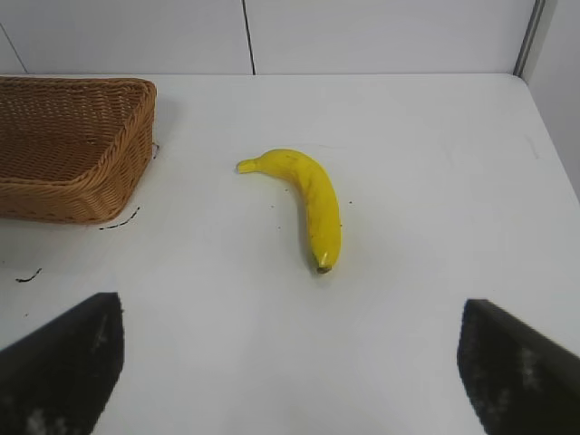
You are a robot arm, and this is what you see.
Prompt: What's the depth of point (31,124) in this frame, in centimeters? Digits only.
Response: 60.4

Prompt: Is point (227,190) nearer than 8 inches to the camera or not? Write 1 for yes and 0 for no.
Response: 0

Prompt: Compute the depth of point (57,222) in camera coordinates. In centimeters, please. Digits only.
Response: 49.8

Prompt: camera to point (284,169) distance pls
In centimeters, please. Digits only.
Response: 51.3

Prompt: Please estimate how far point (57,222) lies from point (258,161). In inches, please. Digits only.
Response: 8.8

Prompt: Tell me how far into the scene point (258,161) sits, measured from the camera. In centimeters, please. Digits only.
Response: 53.4

